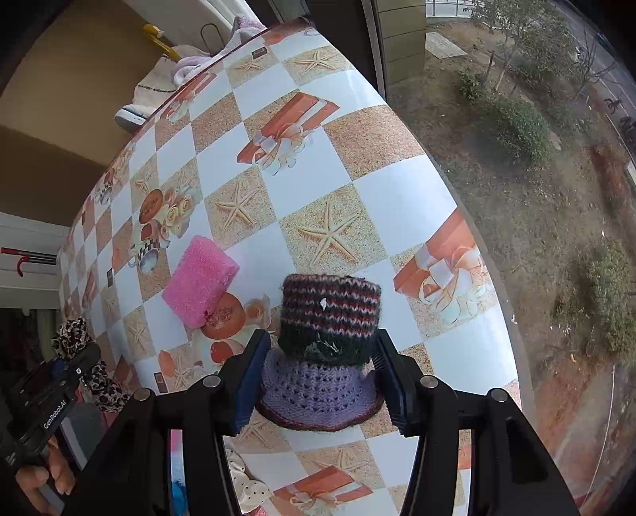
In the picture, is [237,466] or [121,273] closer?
[237,466]

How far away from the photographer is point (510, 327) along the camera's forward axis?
0.139 metres

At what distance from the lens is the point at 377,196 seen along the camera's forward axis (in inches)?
6.62

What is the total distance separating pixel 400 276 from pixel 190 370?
0.694 ft

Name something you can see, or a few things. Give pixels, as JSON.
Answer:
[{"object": "window", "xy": [557, 199]}, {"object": "cream polka-dot fabric", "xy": [247, 484]}]

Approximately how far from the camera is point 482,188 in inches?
27.06

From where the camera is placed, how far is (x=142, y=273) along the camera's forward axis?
23.5 cm

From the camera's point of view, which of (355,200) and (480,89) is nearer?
(355,200)

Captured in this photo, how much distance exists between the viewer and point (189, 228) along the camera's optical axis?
0.710 ft

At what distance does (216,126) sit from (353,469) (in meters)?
0.364

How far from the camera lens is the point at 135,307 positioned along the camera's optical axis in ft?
0.776

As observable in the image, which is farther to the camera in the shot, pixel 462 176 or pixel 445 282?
pixel 462 176

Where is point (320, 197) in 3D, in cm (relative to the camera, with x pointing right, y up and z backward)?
(0.0, 5.6, -18.0)

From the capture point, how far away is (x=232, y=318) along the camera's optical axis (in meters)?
0.195

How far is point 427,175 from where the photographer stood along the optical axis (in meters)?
0.160

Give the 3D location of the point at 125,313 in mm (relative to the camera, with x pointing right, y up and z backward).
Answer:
(-258, -56, -244)

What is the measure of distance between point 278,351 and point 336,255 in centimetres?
9.1

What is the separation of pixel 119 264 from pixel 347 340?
0.333 metres
